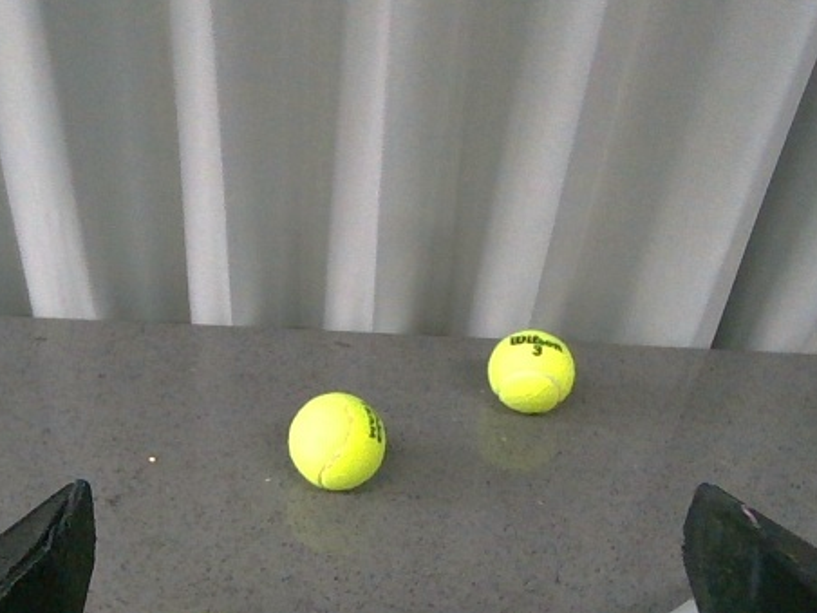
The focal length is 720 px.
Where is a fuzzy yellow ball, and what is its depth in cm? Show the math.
Location: (532, 364)
Edge pixels: (488, 371), (573, 371)
Apparent size = 573 − 488 = 85 px
True size ≈ 6.7 cm
Depth = focal length × true size / apparent size = 720 × 6.7 / 85 = 56.8 cm
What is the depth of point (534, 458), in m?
0.552
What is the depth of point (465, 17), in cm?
56.6
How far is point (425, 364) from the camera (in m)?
0.667
